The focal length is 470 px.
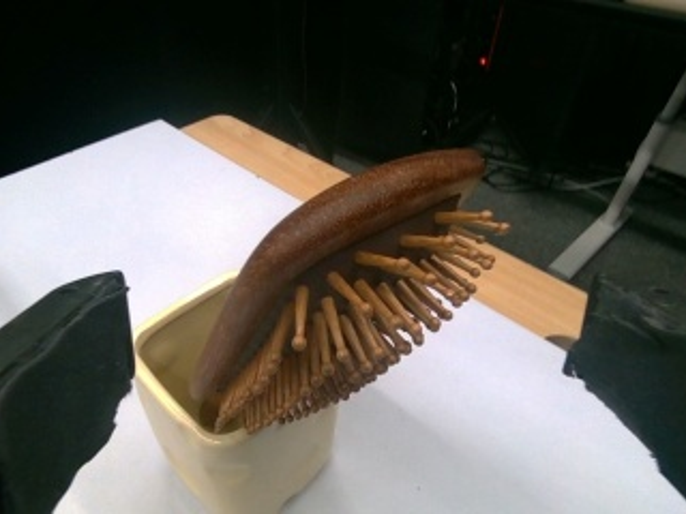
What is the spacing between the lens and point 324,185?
1.779 ft

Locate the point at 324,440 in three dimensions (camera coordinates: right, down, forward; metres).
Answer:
(-0.010, 0.098, 0.248)

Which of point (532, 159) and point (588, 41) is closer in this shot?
point (588, 41)

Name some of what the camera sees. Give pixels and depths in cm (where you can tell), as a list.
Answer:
- brush [354, 279]
- cup [226, 455]: 18.2 cm

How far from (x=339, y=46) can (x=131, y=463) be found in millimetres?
1370

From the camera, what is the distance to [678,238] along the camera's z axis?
1.590 metres

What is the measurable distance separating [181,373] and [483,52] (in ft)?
6.238

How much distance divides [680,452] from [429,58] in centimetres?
161.9

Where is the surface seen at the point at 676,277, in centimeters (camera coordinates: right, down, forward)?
(99.7, 6.1, 145.1)

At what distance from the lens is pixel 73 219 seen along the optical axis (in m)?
0.445

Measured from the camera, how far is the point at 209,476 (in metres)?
0.196

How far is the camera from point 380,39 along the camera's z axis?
153.6 cm

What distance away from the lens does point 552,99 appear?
1.576m

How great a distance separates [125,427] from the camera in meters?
0.289

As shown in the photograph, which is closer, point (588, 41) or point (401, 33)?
point (588, 41)

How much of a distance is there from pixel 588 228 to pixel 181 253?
156.2cm

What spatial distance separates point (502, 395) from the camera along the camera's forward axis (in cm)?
32.8

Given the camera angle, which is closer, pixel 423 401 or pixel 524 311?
pixel 423 401
